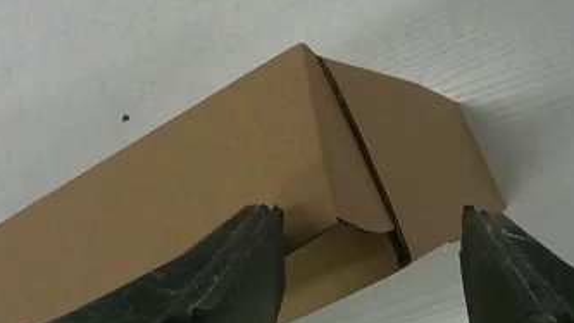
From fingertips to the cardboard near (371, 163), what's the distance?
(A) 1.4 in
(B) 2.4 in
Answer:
A
